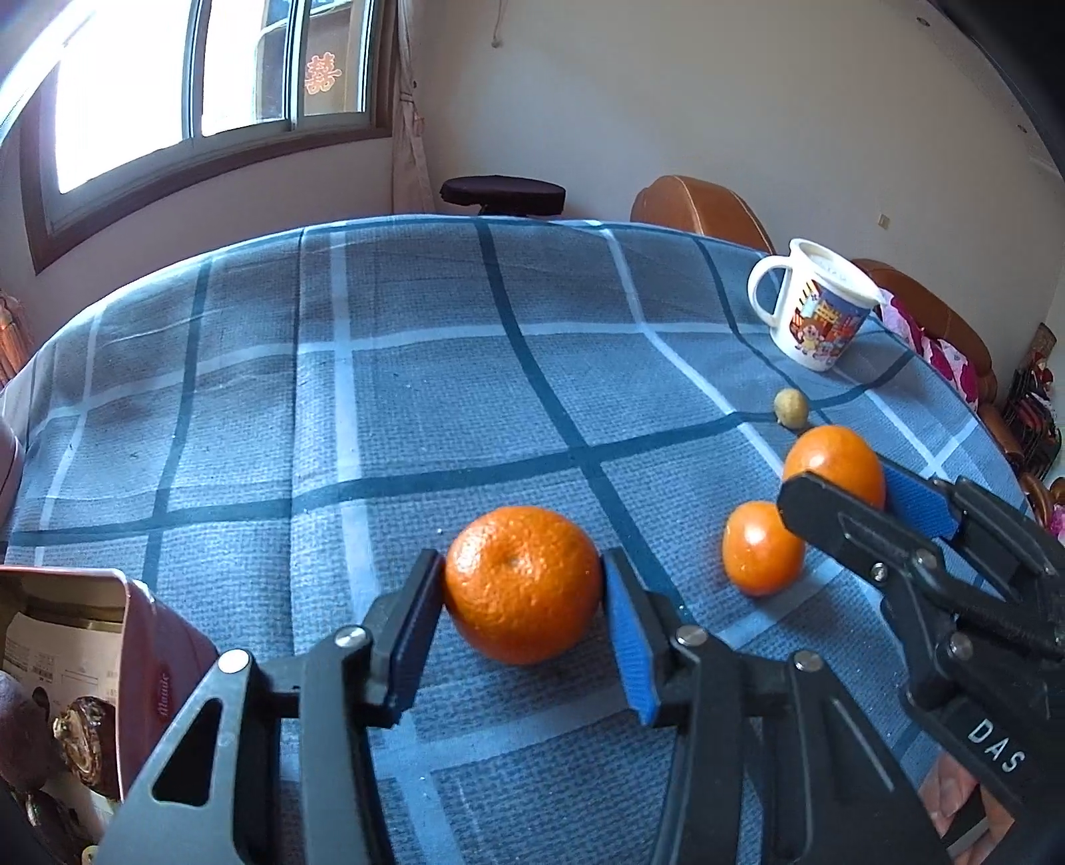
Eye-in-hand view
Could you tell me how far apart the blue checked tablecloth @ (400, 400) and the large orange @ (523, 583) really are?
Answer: Around 12.8 cm.
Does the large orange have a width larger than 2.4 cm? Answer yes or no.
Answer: Yes.
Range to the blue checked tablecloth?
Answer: Somewhere near 19.6 cm.
